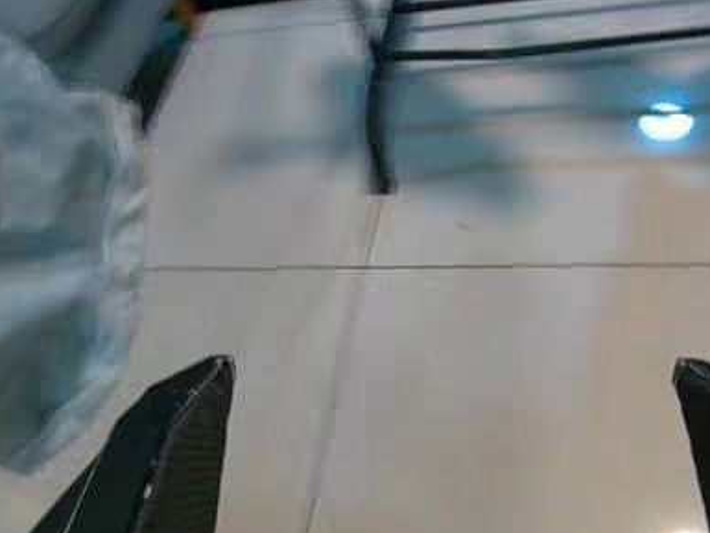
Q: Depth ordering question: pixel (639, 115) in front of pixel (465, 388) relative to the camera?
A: No
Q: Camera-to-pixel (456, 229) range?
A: 37.2 inches
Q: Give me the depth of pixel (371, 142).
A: 41.2 inches
